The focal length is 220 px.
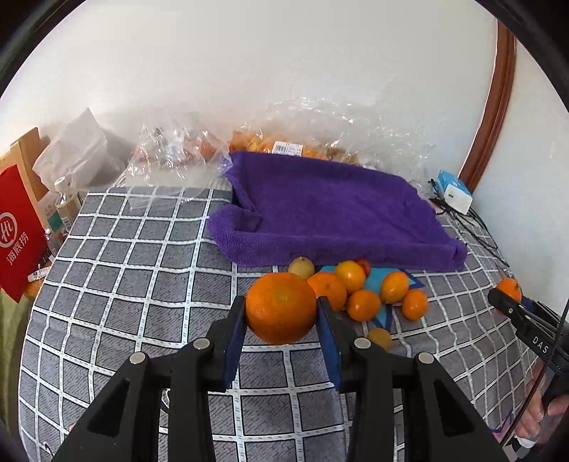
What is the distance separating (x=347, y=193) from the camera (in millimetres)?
359

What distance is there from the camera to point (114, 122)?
1.250 feet

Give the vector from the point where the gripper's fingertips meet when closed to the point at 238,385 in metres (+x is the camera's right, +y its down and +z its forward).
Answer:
(-0.032, 0.071, 0.010)

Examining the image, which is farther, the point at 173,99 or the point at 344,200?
the point at 173,99

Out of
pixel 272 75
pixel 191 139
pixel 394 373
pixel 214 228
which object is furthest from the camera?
pixel 272 75

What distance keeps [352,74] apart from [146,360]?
1.900 feet

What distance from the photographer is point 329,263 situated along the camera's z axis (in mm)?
236

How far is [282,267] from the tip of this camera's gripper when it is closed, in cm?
10.1

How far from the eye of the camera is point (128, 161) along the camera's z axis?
0.46 meters

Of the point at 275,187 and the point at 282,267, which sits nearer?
the point at 282,267

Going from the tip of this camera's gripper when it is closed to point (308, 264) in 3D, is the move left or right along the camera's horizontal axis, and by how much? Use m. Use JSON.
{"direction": "right", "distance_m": 0.027}

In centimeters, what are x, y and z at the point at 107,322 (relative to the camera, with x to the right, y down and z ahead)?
(-16.0, 7.0, 14.6)

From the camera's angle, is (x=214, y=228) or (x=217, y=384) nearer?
(x=217, y=384)

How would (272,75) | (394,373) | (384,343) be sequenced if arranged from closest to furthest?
(394,373)
(384,343)
(272,75)

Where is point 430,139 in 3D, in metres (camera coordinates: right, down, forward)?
(0.439, -0.315, 0.473)

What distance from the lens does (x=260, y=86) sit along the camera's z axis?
1.276 ft

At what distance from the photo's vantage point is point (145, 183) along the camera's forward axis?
275 mm

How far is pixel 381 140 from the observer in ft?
1.39

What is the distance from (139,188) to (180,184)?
6.5 cm

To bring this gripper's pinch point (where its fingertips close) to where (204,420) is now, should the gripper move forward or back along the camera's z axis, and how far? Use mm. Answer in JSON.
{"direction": "back", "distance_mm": 86}

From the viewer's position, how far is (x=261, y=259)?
22.0cm

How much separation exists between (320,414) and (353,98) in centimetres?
57.6

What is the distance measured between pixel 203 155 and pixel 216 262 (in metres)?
0.20

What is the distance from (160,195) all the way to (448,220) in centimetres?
55.2

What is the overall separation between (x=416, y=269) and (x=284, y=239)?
196mm

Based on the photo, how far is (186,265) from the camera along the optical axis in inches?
8.32

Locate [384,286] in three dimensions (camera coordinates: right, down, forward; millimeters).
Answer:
(112, 43, 216)
